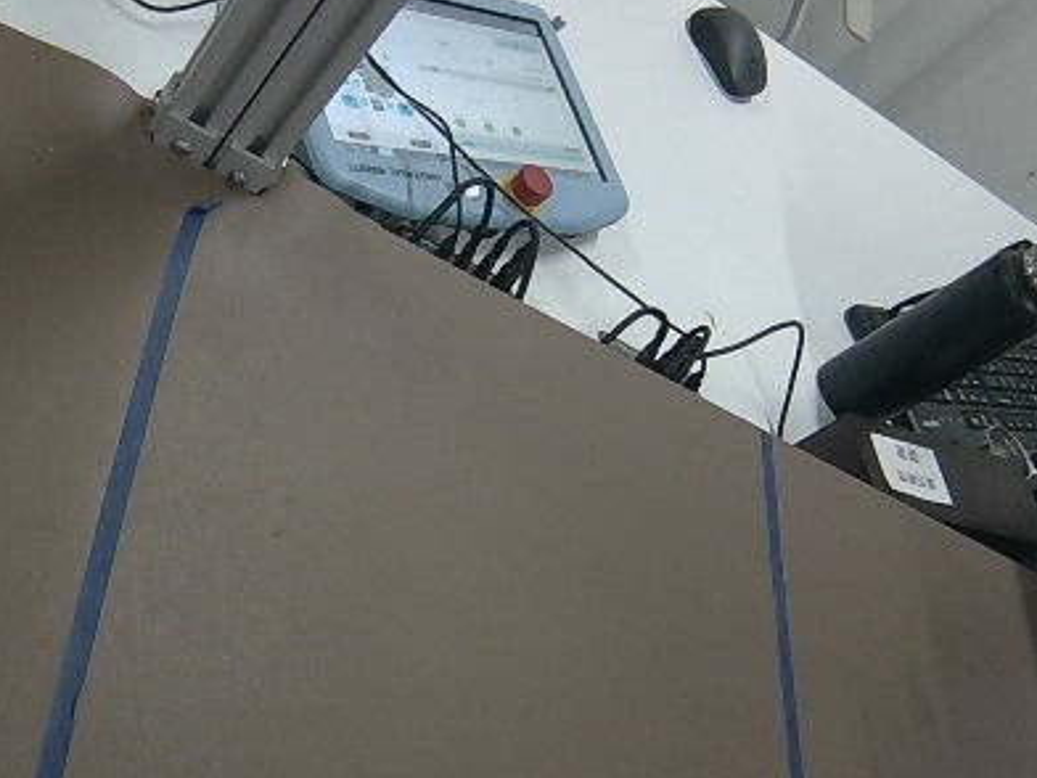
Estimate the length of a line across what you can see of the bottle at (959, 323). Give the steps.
Real size: about 6.6 cm
Edges: (940, 290), (983, 363)
Size in pixels = sqrt((983 - 940)^2 + (363 - 290)^2) = 85 px
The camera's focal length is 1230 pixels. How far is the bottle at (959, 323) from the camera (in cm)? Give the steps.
Distance = focal length * real size / size in pixels = 1230 * 6.6 / 85 = 95.5 cm
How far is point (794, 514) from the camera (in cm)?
76.8
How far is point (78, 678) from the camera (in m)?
0.465
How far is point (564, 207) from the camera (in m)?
0.917
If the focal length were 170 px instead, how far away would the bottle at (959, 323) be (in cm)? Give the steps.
Distance = focal length * real size / size in pixels = 170 * 6.6 / 85 = 13.2 cm
